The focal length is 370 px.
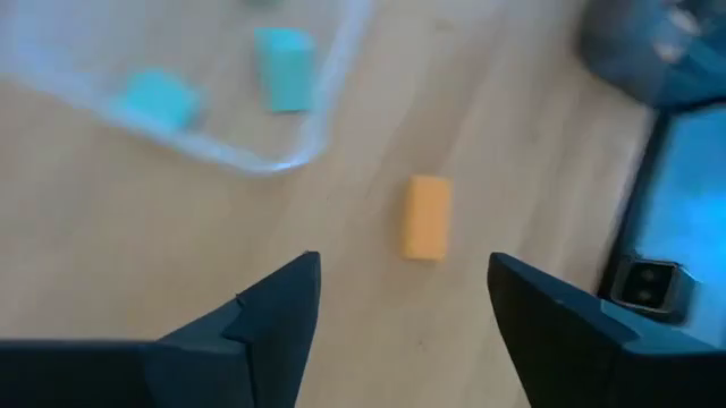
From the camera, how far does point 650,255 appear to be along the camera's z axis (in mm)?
366

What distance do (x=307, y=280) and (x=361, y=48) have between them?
244mm

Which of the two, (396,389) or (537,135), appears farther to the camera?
(537,135)

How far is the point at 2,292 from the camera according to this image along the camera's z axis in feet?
0.66

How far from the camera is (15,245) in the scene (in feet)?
0.67

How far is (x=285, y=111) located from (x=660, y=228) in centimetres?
39.0

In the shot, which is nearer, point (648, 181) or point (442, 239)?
point (442, 239)

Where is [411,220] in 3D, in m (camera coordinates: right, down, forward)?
(0.034, 0.009, 0.277)

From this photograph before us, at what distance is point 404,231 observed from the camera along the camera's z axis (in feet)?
0.93

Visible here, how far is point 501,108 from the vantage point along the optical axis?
0.33 metres

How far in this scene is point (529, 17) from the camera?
0.35m

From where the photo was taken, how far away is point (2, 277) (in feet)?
0.66

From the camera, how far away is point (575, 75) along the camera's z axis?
0.36 m

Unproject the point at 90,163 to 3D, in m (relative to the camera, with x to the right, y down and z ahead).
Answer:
(-0.167, -0.027, 0.219)

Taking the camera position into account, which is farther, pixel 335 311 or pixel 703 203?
pixel 703 203

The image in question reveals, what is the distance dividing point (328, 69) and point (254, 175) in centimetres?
9.8

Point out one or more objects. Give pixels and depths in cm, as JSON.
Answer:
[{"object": "orange block", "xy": [428, 215], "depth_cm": 27.8}]

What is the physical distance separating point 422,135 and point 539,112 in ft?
0.42
